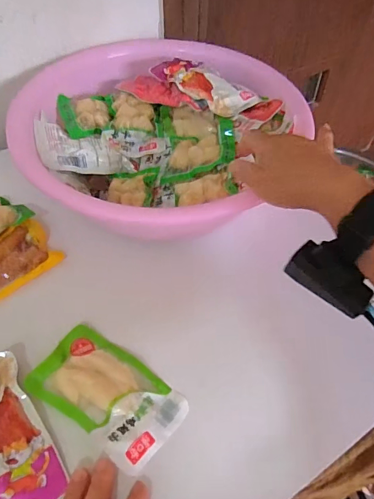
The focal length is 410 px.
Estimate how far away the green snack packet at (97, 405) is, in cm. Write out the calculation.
Endpoints: (54, 348), (166, 440)
Actual span ≈ 13.2 cm
Span in pixels = √((166 - 54)² + (440 - 348)²) = 145 px
Depth = focal length · actual span / span in pixels = 410 · 13.2 / 145 = 37.3 cm
